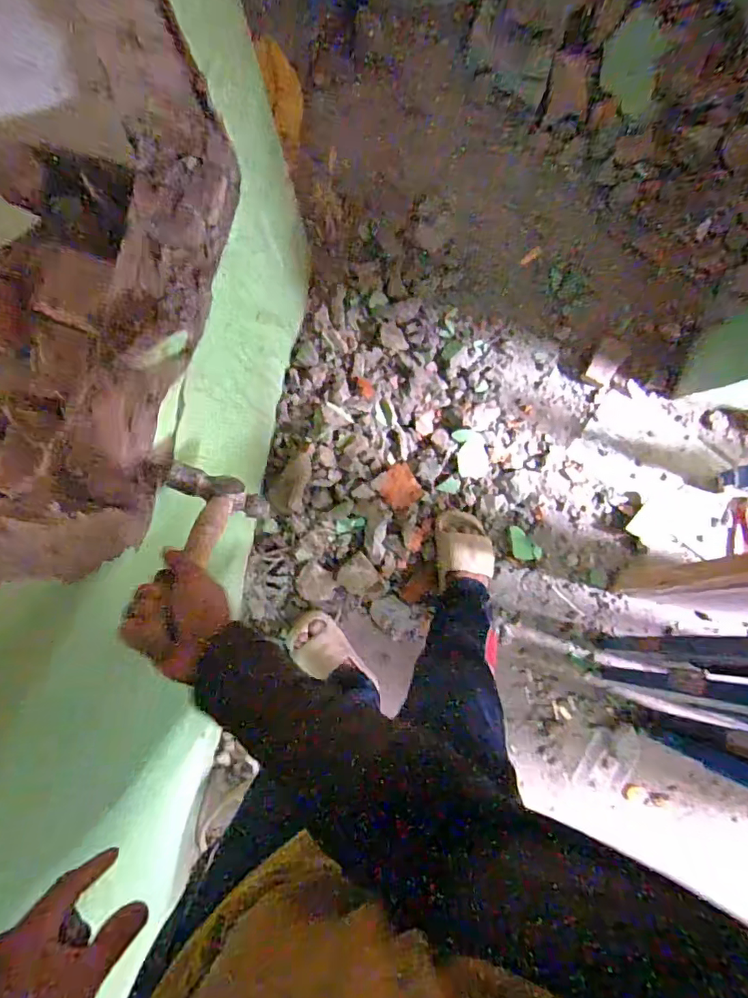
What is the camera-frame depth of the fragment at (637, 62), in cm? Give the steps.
Edges: (651, 12), (623, 114)
Physical size across the view ~ 21.9 cm
Size in the image = sqrt((651 - 623)**2 + (114 - 12)**2) = 106 px
Focal length ~ 520 px
Distance = focal length * physical size / size in the image = 520 * 21.9 / 106 = 107.4 cm
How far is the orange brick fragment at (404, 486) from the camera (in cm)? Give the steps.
Edges: (387, 469), (410, 506)
Physical size across the view ~ 9.9 cm
Size in the image = sqrt((410 - 387)**2 + (506 - 469)**2) = 44 px
Distance = focal length * physical size / size in the image = 520 * 9.9 / 44 = 117.0 cm
